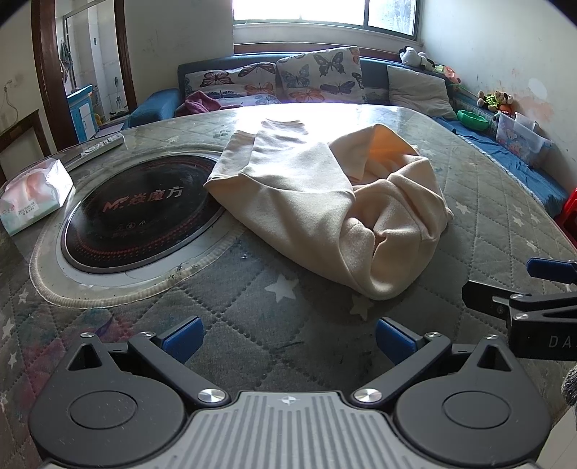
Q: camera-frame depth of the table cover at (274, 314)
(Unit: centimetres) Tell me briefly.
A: The depth of the table cover at (274, 314) is 18.3 centimetres.
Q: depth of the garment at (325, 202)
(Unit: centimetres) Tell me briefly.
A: The depth of the garment at (325, 202) is 20.1 centimetres.
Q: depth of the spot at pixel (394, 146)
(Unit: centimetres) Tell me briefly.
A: The depth of the spot at pixel (394, 146) is 29.5 centimetres.
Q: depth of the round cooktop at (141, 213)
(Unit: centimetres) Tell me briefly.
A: The depth of the round cooktop at (141, 213) is 27.1 centimetres.
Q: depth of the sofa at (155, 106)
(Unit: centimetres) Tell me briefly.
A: The depth of the sofa at (155, 106) is 107.7 centimetres.
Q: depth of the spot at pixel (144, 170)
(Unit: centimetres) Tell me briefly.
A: The depth of the spot at pixel (144, 170) is 34.3 centimetres.
